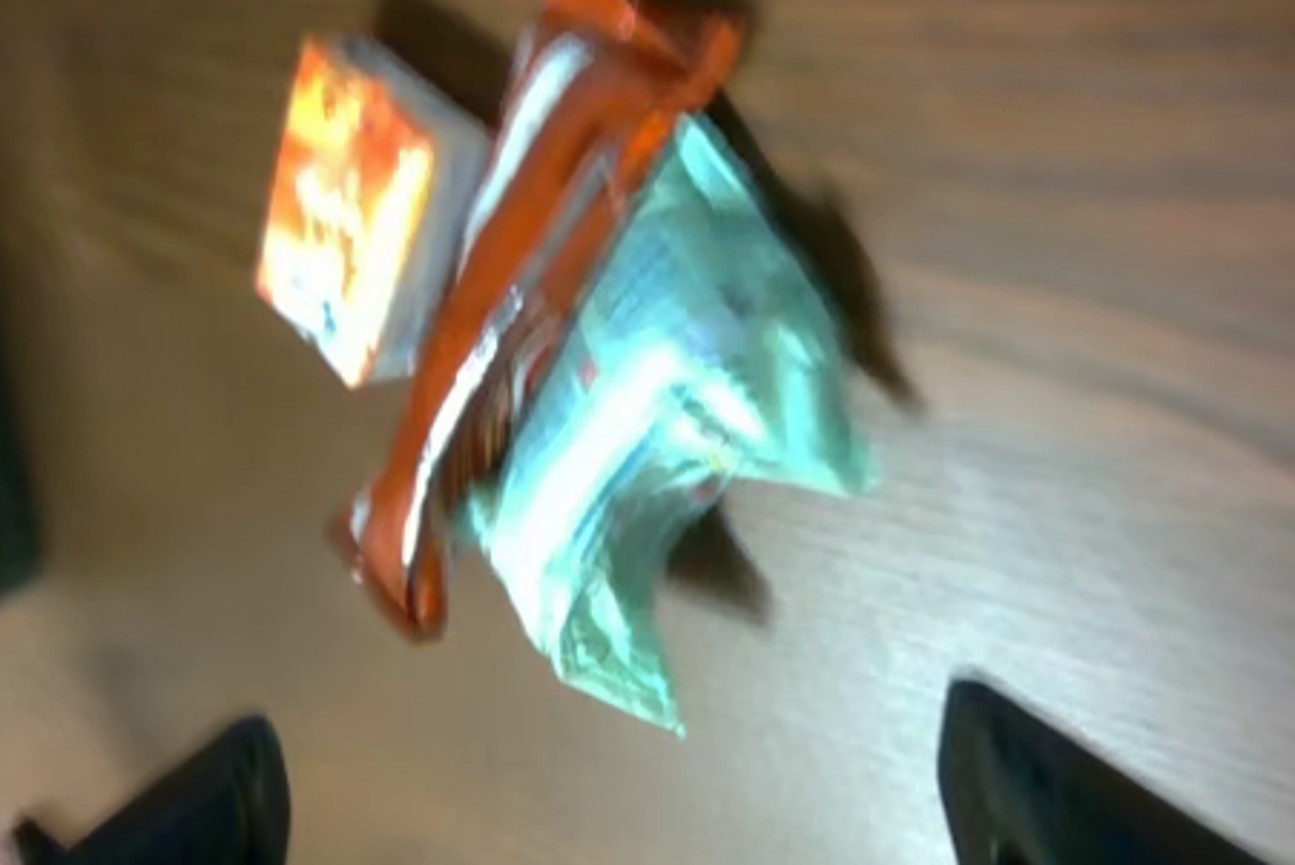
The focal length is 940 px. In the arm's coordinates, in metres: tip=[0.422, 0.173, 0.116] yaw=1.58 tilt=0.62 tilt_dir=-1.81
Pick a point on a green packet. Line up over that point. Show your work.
Green packet: at (687, 403)
Spot straight below the gripper: (931, 460)
Offset right in the image ≈ -0.036 m
Offset up in the image ≈ 0.015 m
Image right, in the arm's axes = (cos(yaw), sin(yaw)) = (cos(1.58), sin(1.58)) = (-0.009, 1.000)
Image up, in the arm's axes = (-sin(yaw), cos(yaw)) = (-1.000, -0.009)
Move = offset right × image right + offset up × image up = -0.036 × (-0.009, 1.000) + 0.015 × (-1.000, -0.009) = (-0.015, -0.036) m
Target = tip + move = (0.422, 0.173) + (-0.015, -0.036) = (0.407, 0.137) m
Length of the move = √((-0.015)² + (-0.036)²) = 0.039 m
Lined up before the move (within 0.02 m)? 0.039 ≥ 0.02, so no
